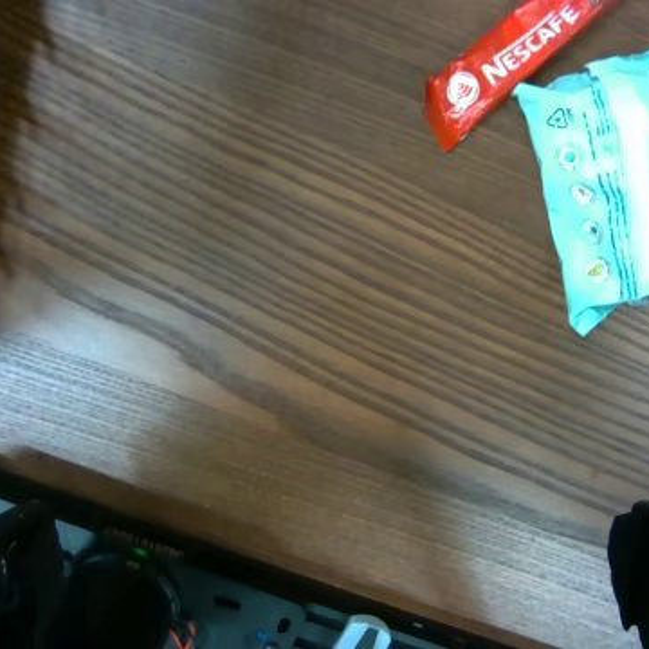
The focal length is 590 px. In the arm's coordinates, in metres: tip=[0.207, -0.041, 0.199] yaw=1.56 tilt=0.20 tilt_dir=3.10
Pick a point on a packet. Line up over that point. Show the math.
Packet: pixel (613, 114)
Spot straight below the gripper: (340, 285)
Error right in the picture ≈ 0.115 m
Error up in the picture ≈ 0.082 m
Picture right, in the arm's axes = (cos(yaw), sin(yaw)) = (cos(1.56), sin(1.56)) = (0.011, 1.000)
Picture up, in the arm's axes = (-sin(yaw), cos(yaw)) = (-1.000, 0.011)
Move = error right × picture right + error up × picture up = 0.115 × (0.011, 1.000) + 0.082 × (-1.000, 0.011) = (-0.081, 0.116) m
Goal = tip + move = (0.207, -0.041) + (-0.081, 0.116) = (0.126, 0.075) m
Length of the move = √((-0.081)² + 0.116²) = 0.141 m
Lined up already (within 0.02 m)? 0.141 ≥ 0.02, so no
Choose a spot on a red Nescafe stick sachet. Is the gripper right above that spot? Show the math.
Red Nescafe stick sachet: pixel (476, 82)
Spot straight below the gripper: (340, 285)
Error right in the picture ≈ 0.062 m
Error up in the picture ≈ 0.098 m
Picture right, in the arm's axes = (cos(yaw), sin(yaw)) = (cos(1.56), sin(1.56)) = (0.011, 1.000)
Picture up, in the arm's axes = (-sin(yaw), cos(yaw)) = (-1.000, 0.011)
Move = error right × picture right + error up × picture up = 0.062 × (0.011, 1.000) + 0.098 × (-1.000, 0.011) = (-0.097, 0.063) m
Goal = tip + move = (0.207, -0.041) + (-0.097, 0.063) = (0.110, 0.022) m
Length of the move = √((-0.097)² + 0.063²) = 0.116 m
Lined up (within 0.02 m)? 0.116 ≥ 0.02, so no
